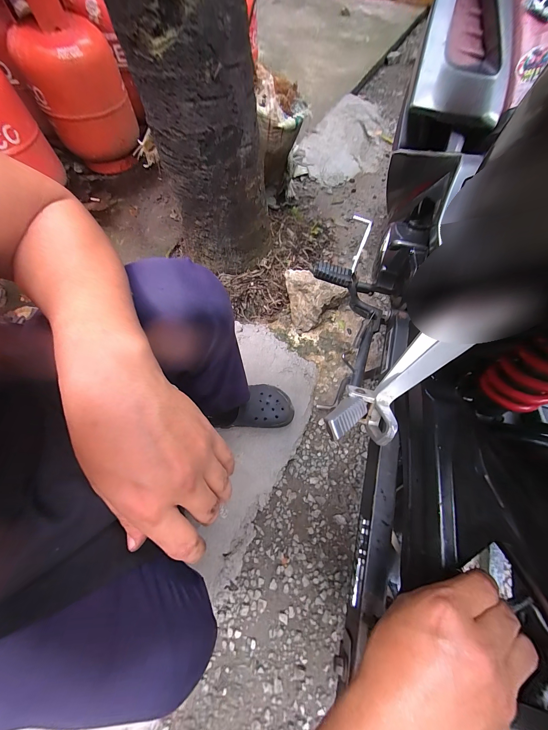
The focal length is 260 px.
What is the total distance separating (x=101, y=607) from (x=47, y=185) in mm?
458

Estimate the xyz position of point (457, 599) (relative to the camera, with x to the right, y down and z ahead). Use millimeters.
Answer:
(132, 168, 184)

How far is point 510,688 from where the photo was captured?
0.536 ft

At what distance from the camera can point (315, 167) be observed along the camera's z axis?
1155 mm

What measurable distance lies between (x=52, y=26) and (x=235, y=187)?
75.8 centimetres

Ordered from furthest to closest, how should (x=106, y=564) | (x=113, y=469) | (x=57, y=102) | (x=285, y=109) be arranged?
(x=57, y=102)
(x=285, y=109)
(x=106, y=564)
(x=113, y=469)

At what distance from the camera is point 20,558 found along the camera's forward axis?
0.284 meters

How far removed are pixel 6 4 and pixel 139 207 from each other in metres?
0.553

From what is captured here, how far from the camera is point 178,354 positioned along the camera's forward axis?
29.4 cm

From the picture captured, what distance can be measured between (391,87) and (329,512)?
84.78 inches

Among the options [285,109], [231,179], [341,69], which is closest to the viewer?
[231,179]

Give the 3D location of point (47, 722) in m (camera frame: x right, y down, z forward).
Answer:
(-0.252, 0.397, 0.286)

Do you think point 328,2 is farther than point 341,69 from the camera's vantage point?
Yes

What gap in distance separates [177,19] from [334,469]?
928 mm

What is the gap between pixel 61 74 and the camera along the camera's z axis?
794 millimetres

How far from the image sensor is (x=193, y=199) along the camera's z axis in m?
0.654

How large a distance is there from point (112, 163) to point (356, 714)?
1.533m

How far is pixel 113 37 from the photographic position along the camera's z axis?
0.900 m

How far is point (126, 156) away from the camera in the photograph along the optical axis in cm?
102.2

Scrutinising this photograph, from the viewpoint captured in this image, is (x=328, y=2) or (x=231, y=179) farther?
(x=328, y=2)

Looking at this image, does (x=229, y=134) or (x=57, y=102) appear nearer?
(x=229, y=134)

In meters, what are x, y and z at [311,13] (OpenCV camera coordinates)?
(0.238, -2.223, 1.625)

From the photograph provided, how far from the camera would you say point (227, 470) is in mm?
218
